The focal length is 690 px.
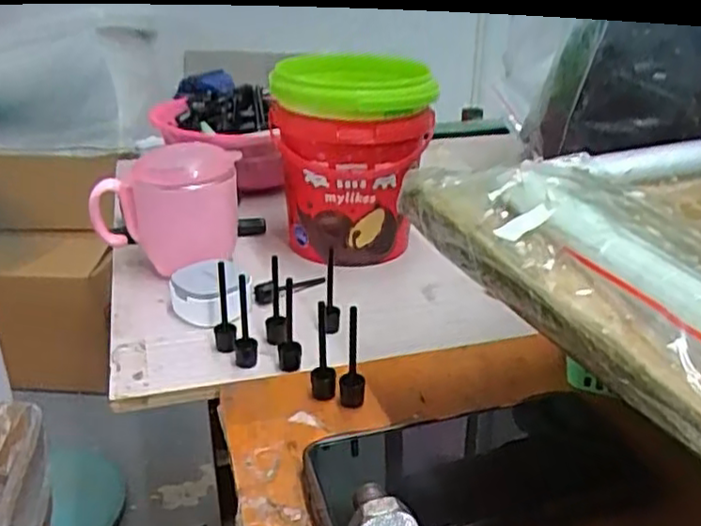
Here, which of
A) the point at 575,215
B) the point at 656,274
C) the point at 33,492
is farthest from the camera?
the point at 33,492

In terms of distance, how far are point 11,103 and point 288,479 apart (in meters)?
1.662

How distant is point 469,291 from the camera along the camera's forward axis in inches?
21.14

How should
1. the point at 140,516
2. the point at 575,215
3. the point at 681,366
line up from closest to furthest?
1. the point at 681,366
2. the point at 575,215
3. the point at 140,516

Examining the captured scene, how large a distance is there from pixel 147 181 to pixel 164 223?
0.201 ft

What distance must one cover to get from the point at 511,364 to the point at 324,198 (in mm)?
195

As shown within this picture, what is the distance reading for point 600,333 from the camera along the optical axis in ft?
0.753

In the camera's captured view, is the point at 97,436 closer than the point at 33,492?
No

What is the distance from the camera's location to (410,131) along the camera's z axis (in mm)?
524

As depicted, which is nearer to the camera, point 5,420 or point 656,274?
point 656,274

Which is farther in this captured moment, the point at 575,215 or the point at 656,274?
the point at 575,215

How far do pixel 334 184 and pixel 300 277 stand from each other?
7.7cm

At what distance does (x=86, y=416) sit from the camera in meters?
1.438

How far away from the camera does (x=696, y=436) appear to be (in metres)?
0.189

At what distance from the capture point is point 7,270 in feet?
4.827

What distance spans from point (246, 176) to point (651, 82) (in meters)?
0.376

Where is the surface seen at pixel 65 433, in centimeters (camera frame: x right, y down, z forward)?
(-59.0, 35.3, 142.2)

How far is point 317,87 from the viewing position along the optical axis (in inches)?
20.00

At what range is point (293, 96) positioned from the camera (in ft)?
1.718

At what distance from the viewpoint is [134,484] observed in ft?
4.593

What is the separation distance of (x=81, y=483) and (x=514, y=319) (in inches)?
41.37

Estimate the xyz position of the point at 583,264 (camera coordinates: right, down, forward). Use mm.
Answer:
(88, 1, 259)

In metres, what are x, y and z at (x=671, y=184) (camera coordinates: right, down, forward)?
(0.163, -0.040, 0.350)
